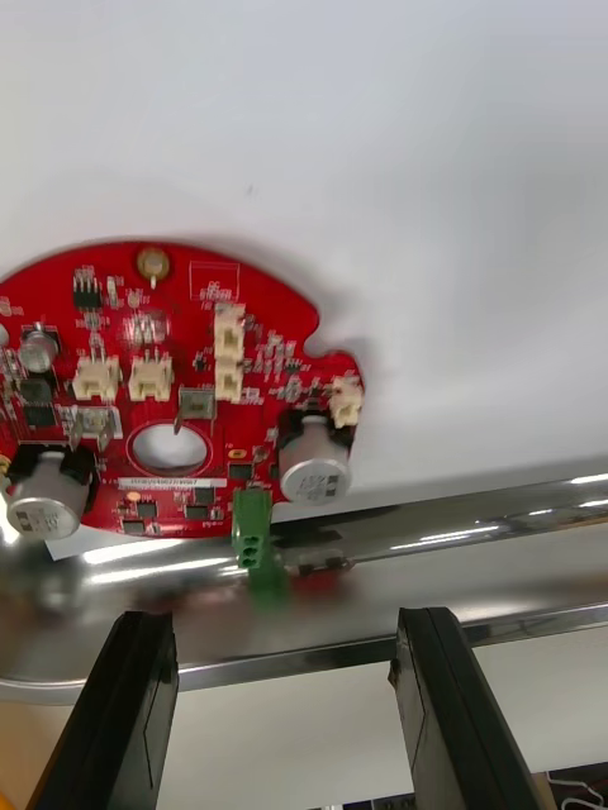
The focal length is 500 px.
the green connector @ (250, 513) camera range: 5.2 inches.
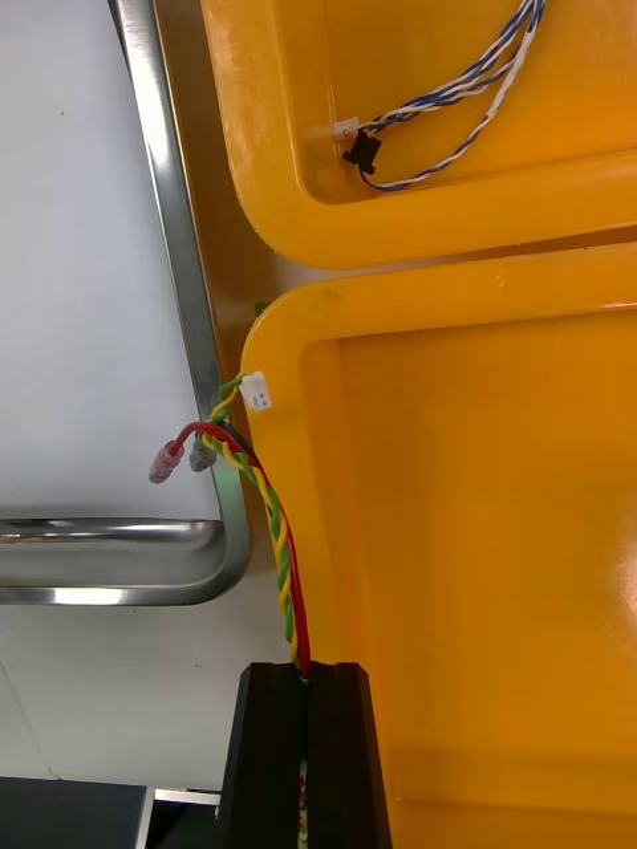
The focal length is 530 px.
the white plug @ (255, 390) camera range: 5.5 inches.
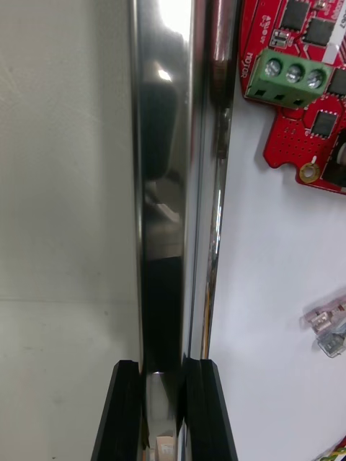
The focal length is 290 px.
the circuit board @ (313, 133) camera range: 3.1 inches.
